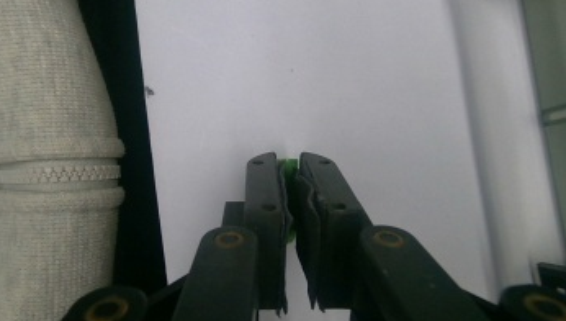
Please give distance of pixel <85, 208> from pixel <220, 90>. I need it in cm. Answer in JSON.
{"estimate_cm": 7.2}
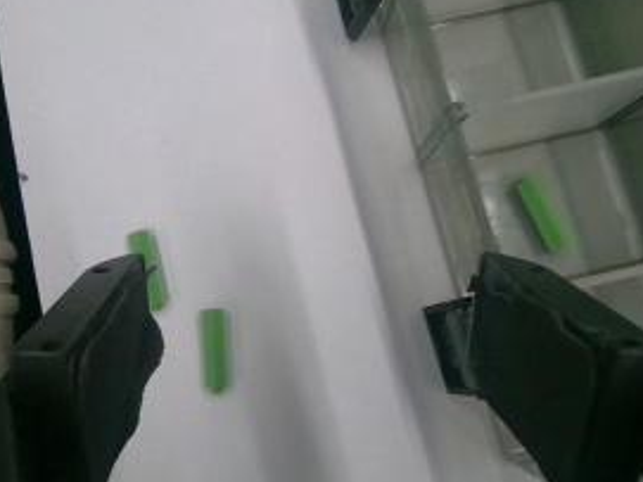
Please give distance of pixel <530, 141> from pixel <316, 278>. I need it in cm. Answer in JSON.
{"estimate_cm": 8.3}
